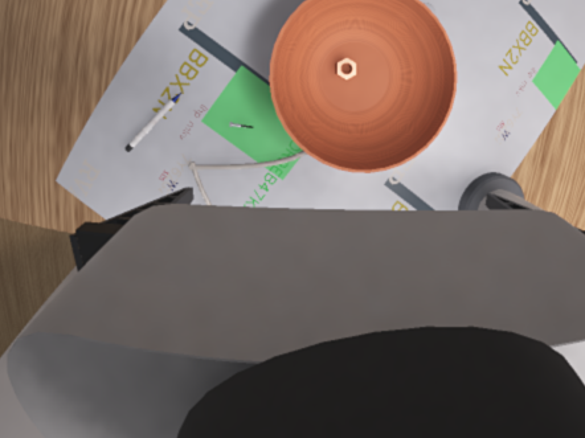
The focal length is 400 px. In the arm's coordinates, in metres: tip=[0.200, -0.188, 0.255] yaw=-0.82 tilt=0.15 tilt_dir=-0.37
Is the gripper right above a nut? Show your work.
Nut: pixel (352, 69)
Spot straight below the gripper: (292, 118)
Gap right in the picture ≈ 0.061 m
Gap up in the picture ≈ 0.048 m
Picture right, in the arm's axes = (cos(yaw), sin(yaw)) = (cos(-0.82), sin(-0.82)) = (0.682, -0.731)
Picture up, in the arm's axes = (-sin(yaw), cos(yaw)) = (0.731, 0.682)
Move = gap right × picture right + gap up × picture up = 0.061 × (0.682, -0.731) + 0.048 × (0.731, 0.682) = (0.077, -0.012) m
Goal = tip + move = (0.200, -0.188) + (0.077, -0.012) = (0.277, -0.200) m
Length of the move = √(0.077² + (-0.012)²) = 0.078 m
Lined up (within 0.02 m)? 0.078 ≥ 0.02, so no
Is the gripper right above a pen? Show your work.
Pen: pixel (151, 123)
Spot straight below the gripper: (292, 118)
Gap right in the picture ≈ -0.145 m
Gap up in the picture ≈ -0.009 m
Picture right, in the arm's axes = (cos(yaw), sin(yaw)) = (cos(-0.82), sin(-0.82)) = (0.682, -0.731)
Picture up, in the arm's axes = (-sin(yaw), cos(yaw)) = (0.731, 0.682)
Move = gap right × picture right + gap up × picture up = -0.145 × (0.682, -0.731) + (-0.009) × (0.731, 0.682) = (-0.105, 0.100) m
Goal = tip + move = (0.200, -0.188) + (-0.105, 0.100) = (0.095, -0.088) m
Length of the move = √((-0.105)² + 0.100²) = 0.145 m
Lined up (within 0.02 m)? 0.145 ≥ 0.02, so no
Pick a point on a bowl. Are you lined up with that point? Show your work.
Bowl: pixel (383, 85)
Spot straight below the gripper: (292, 118)
Gap right in the picture ≈ 0.096 m
Gap up in the picture ≈ 0.033 m
Picture right, in the arm's axes = (cos(yaw), sin(yaw)) = (cos(-0.82), sin(-0.82)) = (0.682, -0.731)
Picture up, in the arm's axes = (-sin(yaw), cos(yaw)) = (0.731, 0.682)
Move = gap right × picture right + gap up × picture up = 0.096 × (0.682, -0.731) + 0.033 × (0.731, 0.682) = (0.090, -0.048) m
Goal = tip + move = (0.200, -0.188) + (0.090, -0.048) = (0.290, -0.236) m
Length of the move = √(0.090² + (-0.048)²) = 0.102 m
Lined up (within 0.02 m)? 0.102 ≥ 0.02, so no
